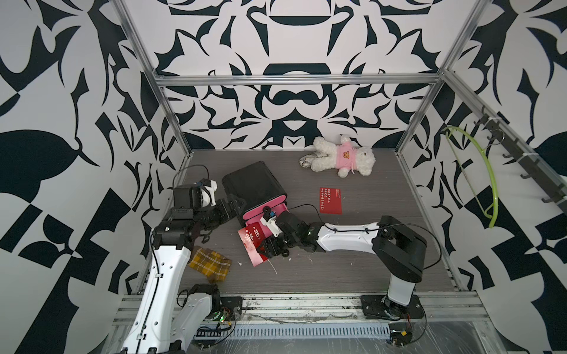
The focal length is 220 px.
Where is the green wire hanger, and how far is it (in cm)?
(488, 215), 70.1 cm
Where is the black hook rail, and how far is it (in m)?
(558, 194), 0.512 m
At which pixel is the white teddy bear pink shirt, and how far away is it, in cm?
(348, 157), 109.3 cm
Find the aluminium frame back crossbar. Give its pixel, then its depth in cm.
(159, 78), 93.0 cm
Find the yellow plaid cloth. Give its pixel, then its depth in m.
(217, 266), 0.830 m
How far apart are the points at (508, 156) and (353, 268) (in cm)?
59.5
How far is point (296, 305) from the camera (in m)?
0.767
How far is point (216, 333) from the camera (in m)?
0.733
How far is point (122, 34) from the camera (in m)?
0.786
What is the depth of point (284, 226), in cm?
68.2
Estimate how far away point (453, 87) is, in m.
0.848
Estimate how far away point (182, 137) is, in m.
1.175
